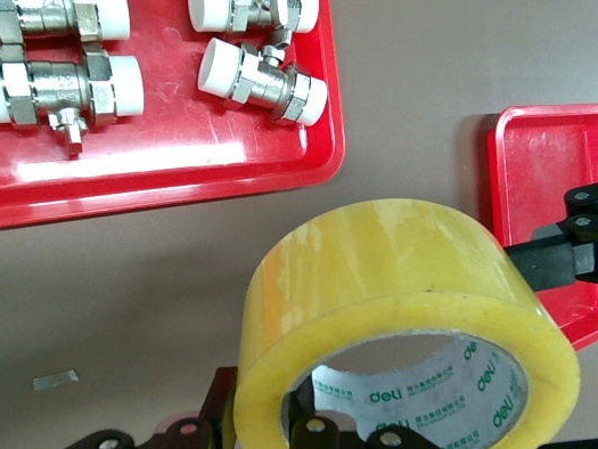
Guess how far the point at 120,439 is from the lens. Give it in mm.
111mm
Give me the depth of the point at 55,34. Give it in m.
0.291m
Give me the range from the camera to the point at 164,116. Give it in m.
0.358m
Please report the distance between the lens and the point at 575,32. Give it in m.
0.644m
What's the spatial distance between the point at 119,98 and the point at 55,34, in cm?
6.0cm
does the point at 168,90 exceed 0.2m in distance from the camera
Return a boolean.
true
